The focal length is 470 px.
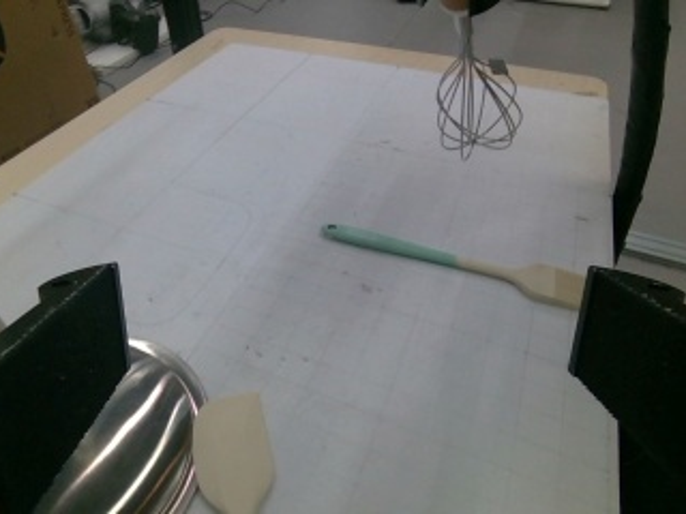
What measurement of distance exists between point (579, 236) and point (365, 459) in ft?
0.834

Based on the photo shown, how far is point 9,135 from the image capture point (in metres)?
1.464

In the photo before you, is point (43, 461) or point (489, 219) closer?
point (43, 461)

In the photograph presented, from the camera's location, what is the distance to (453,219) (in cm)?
39.7

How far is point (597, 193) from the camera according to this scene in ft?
1.401

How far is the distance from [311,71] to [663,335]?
589 mm

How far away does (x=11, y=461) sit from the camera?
5.8 centimetres

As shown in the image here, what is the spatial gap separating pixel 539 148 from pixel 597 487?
0.328 metres

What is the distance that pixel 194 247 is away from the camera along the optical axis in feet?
1.197

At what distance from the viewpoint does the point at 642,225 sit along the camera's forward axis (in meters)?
1.354

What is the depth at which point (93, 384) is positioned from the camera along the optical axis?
7.9cm

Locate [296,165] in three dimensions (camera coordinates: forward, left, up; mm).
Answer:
(448, 45, 88)

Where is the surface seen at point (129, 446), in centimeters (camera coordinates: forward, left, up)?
(24.3, 11.6, -10.3)

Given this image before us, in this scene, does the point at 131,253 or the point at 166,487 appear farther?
the point at 131,253

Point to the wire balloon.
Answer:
(476, 101)

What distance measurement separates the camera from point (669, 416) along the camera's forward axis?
0.236ft

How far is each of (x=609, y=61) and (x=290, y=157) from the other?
2.206m
